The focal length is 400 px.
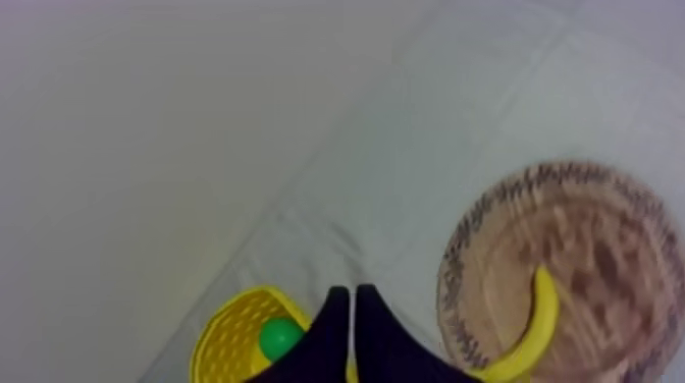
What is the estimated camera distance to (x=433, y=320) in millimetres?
481

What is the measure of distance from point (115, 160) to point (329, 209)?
1.075 ft

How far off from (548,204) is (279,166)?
386 millimetres

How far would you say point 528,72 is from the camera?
540 millimetres

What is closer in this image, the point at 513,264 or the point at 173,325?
the point at 513,264

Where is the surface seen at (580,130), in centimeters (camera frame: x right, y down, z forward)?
(33.0, -8.9, 46.9)

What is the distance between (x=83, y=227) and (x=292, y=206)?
1.088 feet

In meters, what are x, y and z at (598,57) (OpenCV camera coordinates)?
(0.393, -0.211, 0.483)

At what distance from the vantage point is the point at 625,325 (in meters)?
0.358

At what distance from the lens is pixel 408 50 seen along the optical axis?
0.625m

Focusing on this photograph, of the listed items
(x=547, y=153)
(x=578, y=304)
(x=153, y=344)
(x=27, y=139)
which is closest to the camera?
(x=27, y=139)

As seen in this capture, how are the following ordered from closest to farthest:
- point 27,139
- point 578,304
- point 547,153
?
1. point 27,139
2. point 578,304
3. point 547,153

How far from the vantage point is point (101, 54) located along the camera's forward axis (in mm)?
351

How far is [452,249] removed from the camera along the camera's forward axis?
1.644 feet

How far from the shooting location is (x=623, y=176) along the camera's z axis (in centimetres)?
41.7

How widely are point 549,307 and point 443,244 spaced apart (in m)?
0.166

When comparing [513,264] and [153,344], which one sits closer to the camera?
[513,264]

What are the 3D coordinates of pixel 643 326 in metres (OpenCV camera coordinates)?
(0.355, 0.155, 0.344)

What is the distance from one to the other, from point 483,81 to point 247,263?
0.484m

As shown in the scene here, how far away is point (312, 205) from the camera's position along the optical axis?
62.9 cm

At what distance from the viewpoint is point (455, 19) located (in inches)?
24.91

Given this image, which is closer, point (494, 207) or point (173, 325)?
point (494, 207)

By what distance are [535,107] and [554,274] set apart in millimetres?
244
